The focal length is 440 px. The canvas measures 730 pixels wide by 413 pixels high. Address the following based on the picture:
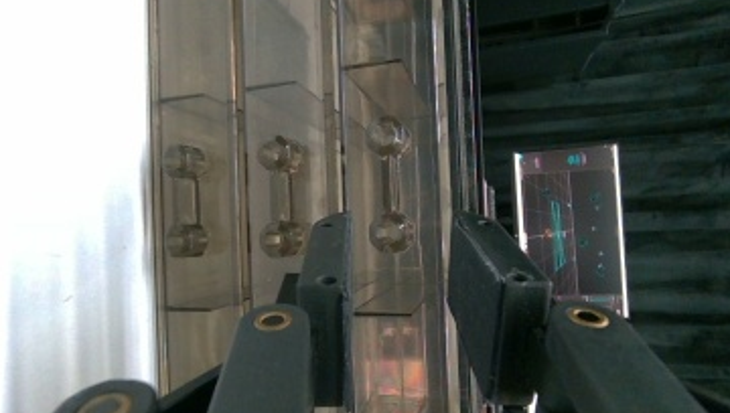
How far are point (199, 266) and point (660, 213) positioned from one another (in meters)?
2.033

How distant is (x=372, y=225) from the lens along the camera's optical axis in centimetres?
10.8

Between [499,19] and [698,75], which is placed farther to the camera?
[698,75]

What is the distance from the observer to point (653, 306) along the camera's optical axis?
69.18 inches

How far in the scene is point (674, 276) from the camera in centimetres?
174.4

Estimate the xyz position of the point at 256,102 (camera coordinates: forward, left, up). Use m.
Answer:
(0.135, 0.033, 0.032)

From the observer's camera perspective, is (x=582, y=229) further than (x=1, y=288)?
Yes

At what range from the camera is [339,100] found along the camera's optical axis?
0.114m

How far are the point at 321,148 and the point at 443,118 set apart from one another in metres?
0.033

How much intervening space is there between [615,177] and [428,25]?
1617 millimetres

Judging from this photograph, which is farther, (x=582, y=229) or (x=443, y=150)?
(x=582, y=229)

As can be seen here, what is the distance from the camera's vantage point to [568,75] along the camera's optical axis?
1.802m

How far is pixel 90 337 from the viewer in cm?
12.5

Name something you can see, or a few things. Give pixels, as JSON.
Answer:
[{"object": "clear drawer handle", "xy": [388, 183]}]

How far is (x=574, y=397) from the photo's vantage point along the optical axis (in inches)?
2.27

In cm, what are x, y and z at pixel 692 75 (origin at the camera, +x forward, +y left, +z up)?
(174.4, -129.6, 51.8)

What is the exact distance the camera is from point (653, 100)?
1.768 metres

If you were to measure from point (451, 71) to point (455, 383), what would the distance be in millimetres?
73
